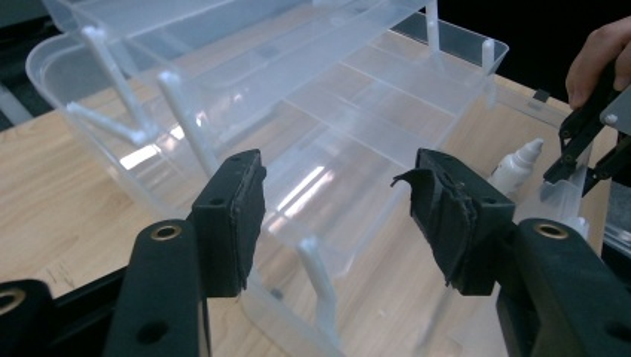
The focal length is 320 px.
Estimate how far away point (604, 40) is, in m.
0.23
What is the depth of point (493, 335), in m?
0.27
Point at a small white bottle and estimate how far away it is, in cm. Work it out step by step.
Position in the image: (515, 164)
Edge pixels: (507, 155), (530, 173)
Apparent span = sqrt((530 - 507)^2 + (173 - 155)^2) = 29 px
Physical span ≈ 2.8 cm
Distance = focal length * physical span / apparent span = 320 * 2.8 / 29 = 30.9 cm
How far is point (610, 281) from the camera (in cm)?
5.6
